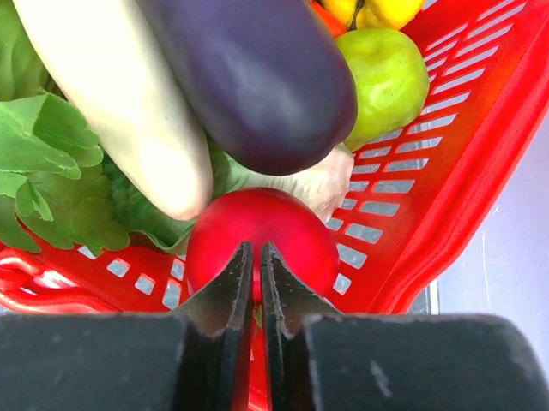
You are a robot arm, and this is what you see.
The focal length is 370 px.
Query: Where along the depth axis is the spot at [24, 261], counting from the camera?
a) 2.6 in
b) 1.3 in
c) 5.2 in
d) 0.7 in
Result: c)
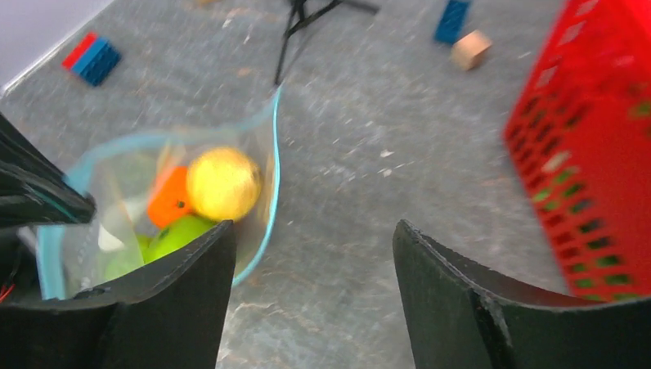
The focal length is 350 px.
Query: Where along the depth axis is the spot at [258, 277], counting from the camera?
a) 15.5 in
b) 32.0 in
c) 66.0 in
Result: a)
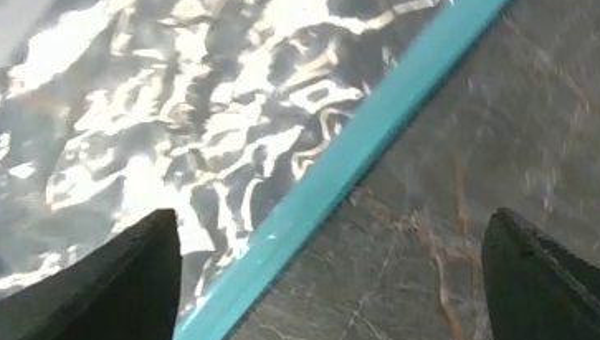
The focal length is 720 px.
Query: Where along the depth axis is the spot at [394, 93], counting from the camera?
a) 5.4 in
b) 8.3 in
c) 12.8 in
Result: b)
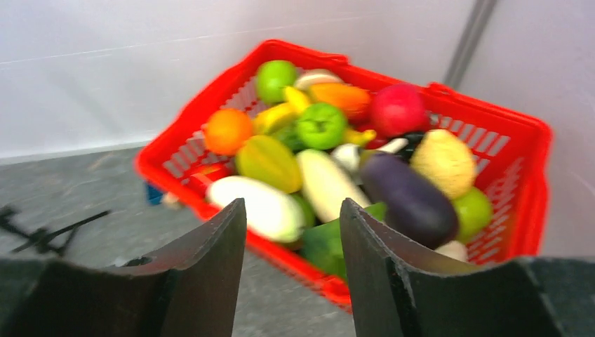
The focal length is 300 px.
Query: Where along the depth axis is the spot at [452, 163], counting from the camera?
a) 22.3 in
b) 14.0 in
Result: b)
